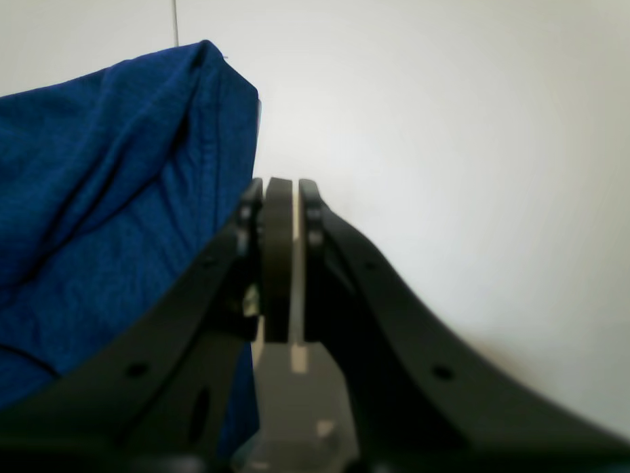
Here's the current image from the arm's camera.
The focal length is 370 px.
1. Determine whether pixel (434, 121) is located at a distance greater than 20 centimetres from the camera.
no
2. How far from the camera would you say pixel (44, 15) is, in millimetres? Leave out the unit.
166
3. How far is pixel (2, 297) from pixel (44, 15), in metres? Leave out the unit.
0.135
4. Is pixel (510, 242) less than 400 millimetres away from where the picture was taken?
yes
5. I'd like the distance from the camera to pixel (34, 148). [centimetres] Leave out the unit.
15.5
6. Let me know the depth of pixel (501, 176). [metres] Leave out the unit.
0.166
